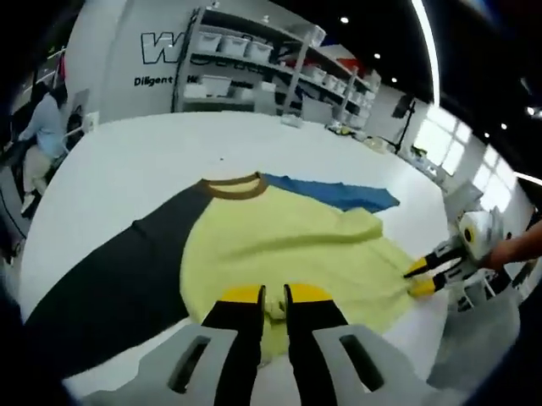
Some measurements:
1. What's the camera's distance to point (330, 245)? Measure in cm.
Looks like 25.8 cm.
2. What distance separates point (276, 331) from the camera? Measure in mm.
The camera is 140 mm from point (276, 331).
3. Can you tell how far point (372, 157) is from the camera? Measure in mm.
Approximately 909 mm.
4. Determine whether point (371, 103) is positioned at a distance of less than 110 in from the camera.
No.
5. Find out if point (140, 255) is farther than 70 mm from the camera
Yes.
